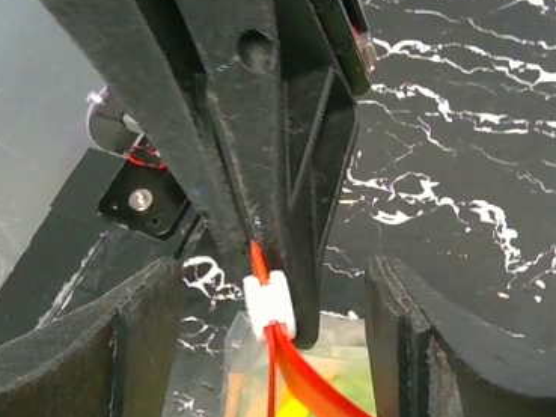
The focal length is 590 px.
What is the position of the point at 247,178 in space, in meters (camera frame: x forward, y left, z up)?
(0.145, 0.007, 0.007)

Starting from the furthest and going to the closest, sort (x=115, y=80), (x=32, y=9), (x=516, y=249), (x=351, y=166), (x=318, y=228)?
(x=32, y=9)
(x=351, y=166)
(x=516, y=249)
(x=318, y=228)
(x=115, y=80)

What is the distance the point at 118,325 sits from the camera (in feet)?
0.317

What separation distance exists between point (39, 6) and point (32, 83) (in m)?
0.110

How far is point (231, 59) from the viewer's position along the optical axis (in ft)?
0.443

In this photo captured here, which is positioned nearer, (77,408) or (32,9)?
(77,408)

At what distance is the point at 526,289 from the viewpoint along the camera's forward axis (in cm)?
42.0

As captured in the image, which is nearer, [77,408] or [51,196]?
[77,408]

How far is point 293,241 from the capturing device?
151 mm

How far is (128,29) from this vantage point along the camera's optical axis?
133 mm

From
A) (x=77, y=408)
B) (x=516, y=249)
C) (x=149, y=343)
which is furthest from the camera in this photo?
(x=516, y=249)

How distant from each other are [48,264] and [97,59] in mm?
379

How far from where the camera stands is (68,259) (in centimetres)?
48.1

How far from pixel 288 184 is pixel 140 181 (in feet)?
1.207

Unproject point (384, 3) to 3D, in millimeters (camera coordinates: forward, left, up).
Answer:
(574, -105, 201)

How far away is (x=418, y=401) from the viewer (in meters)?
0.088

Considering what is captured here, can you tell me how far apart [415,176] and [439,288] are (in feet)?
0.317

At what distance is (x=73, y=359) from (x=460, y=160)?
43.8cm

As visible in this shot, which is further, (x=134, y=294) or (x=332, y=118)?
(x=332, y=118)

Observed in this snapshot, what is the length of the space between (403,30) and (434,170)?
0.159m

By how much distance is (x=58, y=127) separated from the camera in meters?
0.552

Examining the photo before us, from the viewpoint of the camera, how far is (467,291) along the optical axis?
42.5 cm

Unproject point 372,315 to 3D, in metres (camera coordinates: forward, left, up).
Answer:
(0.130, -0.021, -0.024)
